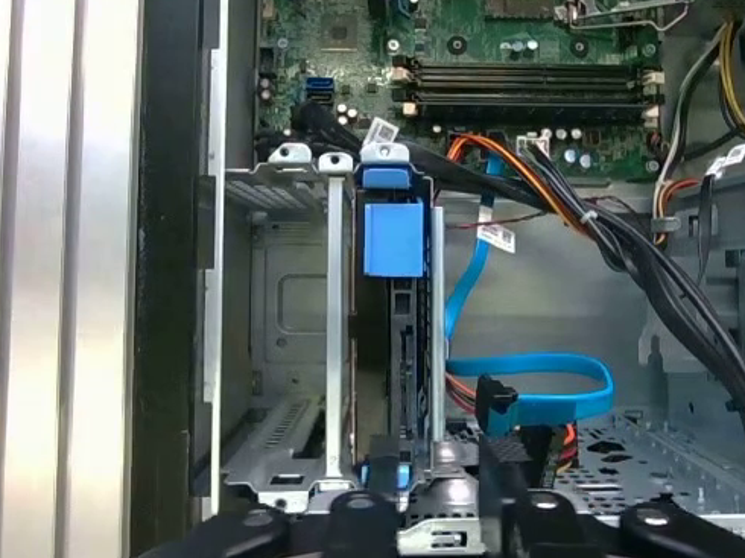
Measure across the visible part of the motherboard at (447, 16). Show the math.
Actual size ≈ 24.2 cm
Endpoints: (261, 13), (666, 21)
Size in the image = √((666 - 261)² + (21 - 13)²) = 405 px
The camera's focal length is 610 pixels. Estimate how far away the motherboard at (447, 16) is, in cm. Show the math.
Distance from the camera = focal length · actual size / size in the image = 610 · 24.2 / 405 = 36.4 cm
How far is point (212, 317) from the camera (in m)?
0.20
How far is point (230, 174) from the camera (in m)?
0.22
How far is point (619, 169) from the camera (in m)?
0.36
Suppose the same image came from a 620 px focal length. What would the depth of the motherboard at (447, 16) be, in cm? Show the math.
Distance from the camera = focal length · actual size / size in the image = 620 · 24.2 / 405 = 37.0 cm
